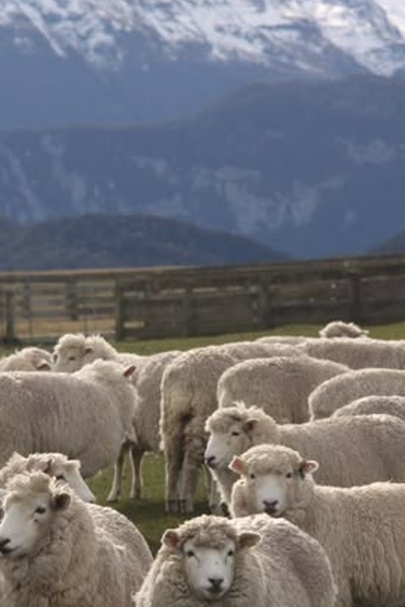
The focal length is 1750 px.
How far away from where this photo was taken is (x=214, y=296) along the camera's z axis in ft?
116

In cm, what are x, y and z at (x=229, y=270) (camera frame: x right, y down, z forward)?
(60, -75, 3954)

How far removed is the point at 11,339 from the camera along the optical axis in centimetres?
3960

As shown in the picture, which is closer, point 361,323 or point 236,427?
point 236,427

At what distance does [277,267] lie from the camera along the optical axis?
38.2 meters

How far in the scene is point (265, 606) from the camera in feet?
29.4

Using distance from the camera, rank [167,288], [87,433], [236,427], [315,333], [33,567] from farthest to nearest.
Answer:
[167,288] > [315,333] > [87,433] > [236,427] > [33,567]

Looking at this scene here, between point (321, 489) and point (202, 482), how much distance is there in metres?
7.46

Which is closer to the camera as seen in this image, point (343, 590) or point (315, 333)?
point (343, 590)

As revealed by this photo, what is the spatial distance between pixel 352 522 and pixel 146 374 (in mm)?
7530

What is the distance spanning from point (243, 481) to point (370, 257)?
31049mm

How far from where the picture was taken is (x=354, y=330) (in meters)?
20.7

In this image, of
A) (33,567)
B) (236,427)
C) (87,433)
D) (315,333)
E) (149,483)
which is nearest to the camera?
(33,567)

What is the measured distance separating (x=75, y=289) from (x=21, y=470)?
3243 centimetres

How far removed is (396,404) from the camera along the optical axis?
1368 cm

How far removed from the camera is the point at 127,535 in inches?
408

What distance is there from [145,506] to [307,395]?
2446 millimetres

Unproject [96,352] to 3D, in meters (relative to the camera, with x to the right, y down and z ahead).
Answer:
(-1.16, 0.54, 19.11)

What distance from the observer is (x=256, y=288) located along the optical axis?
1400 inches

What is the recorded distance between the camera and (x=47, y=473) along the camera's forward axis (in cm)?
1006

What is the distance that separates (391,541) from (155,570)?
194 centimetres

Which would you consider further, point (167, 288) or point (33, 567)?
point (167, 288)

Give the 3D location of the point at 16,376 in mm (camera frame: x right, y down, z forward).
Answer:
(-1619, 635, 15210)
